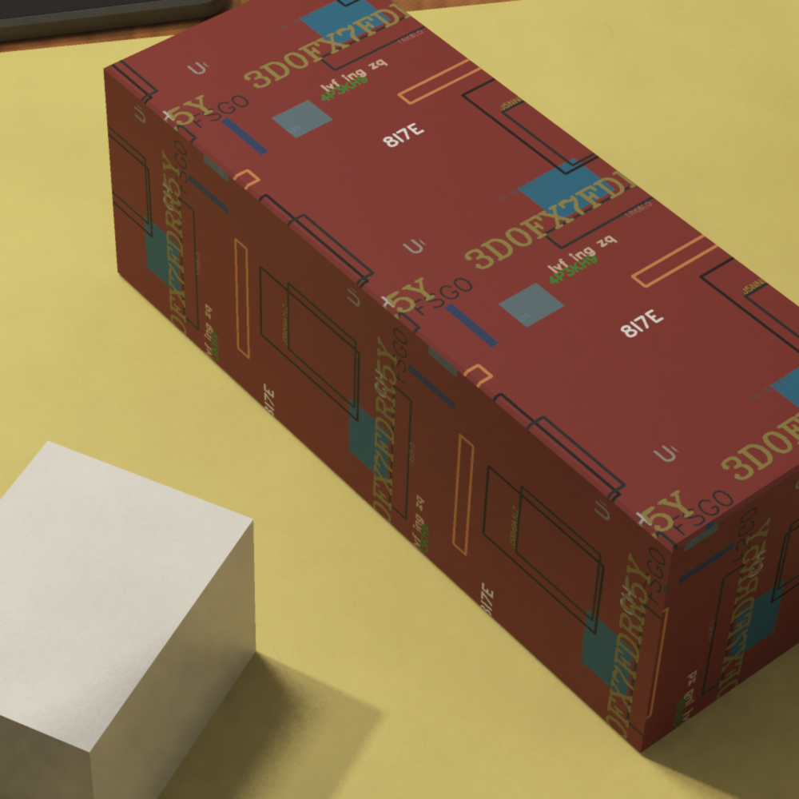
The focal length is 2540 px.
- Camera distance of the spot at pixel (300, 312)? No need to be exact.
- 24 inches.
- What is the depth value of the spot at pixel (574, 264)? No need to be exact.
- 23 inches.
- Distance from the spot at pixel (300, 312) to the spot at pixel (30, 675)? No need to be exact.
- 5 inches.
- The spot at pixel (241, 650) closer than 10 inches to the lens? Return a boolean.
- False
